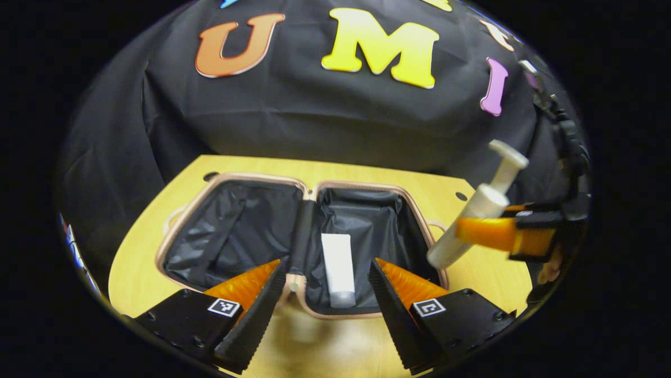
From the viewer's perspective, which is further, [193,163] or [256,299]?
[193,163]

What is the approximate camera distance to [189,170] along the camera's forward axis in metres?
0.464

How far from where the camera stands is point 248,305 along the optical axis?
70mm

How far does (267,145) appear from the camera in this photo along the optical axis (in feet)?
1.808

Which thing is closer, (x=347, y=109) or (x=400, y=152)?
(x=347, y=109)

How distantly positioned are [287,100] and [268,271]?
50.8 centimetres

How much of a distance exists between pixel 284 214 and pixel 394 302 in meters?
0.275

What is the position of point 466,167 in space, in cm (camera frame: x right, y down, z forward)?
(56.4, -10.7, 62.3)

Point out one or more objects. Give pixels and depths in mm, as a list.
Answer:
- open suitcase [237,232]: 278 mm

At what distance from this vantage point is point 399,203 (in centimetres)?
39.1

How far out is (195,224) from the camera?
26.3cm

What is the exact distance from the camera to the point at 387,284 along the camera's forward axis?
0.100 metres

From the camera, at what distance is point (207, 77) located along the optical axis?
364mm

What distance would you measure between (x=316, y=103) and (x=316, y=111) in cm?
2.9

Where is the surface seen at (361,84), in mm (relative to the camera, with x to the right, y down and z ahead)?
(75, -339, 429)

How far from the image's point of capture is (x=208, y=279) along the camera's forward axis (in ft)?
0.607

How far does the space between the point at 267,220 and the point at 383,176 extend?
0.402 m

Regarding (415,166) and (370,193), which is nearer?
(370,193)
